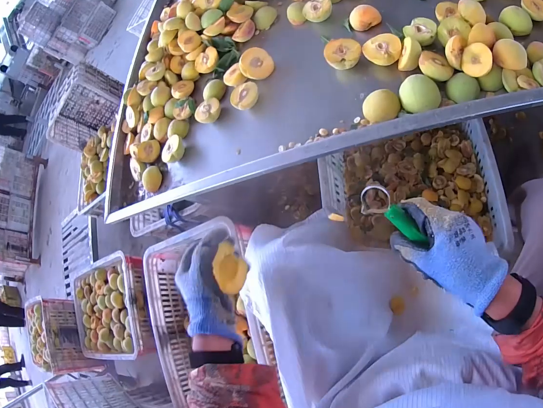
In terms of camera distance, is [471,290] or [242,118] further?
[242,118]

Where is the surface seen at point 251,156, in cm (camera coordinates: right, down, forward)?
(-4.0, -9.1, 56.2)

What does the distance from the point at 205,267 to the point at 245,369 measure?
13.6 centimetres

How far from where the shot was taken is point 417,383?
262 millimetres

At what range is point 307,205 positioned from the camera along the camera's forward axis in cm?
92.2

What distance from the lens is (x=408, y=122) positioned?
37.2 cm

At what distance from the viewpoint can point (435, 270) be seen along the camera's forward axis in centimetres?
24.9

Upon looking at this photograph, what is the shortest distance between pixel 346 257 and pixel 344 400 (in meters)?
0.219

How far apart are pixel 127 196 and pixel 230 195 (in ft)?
1.314

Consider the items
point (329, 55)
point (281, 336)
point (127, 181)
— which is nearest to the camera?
point (281, 336)

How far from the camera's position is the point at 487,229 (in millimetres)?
507

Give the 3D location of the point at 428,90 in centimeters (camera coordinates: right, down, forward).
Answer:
(23.5, -17.6, 38.5)

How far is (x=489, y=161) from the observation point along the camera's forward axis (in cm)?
45.5

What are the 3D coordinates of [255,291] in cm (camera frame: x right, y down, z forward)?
(-3.0, 14.5, 48.3)

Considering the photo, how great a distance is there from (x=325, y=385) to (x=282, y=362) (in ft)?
0.239

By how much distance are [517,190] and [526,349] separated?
52.8 centimetres

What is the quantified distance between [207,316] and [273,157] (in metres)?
0.266

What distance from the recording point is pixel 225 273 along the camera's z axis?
15.37 inches

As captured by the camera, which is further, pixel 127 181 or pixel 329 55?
pixel 127 181

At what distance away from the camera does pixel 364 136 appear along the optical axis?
397 millimetres

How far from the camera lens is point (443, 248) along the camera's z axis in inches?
9.54

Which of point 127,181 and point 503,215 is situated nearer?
point 503,215

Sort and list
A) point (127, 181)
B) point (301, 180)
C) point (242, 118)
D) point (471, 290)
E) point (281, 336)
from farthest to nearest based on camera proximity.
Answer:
point (301, 180)
point (127, 181)
point (242, 118)
point (281, 336)
point (471, 290)
